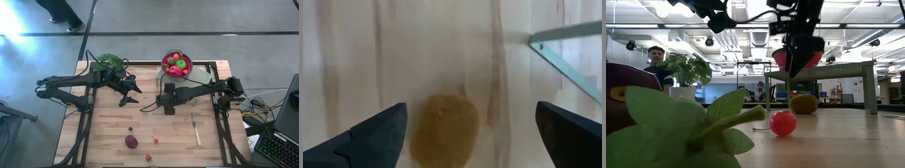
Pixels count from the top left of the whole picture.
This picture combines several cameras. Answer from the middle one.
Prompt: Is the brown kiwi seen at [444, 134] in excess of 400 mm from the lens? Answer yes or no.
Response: No.

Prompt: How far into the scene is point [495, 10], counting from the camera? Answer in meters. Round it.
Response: 0.23 m.

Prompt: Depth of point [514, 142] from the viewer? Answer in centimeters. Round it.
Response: 26 cm.

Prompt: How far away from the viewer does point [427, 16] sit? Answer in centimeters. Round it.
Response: 20 cm.

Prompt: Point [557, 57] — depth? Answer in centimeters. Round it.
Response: 27 cm.

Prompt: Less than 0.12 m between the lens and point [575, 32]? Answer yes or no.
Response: No.

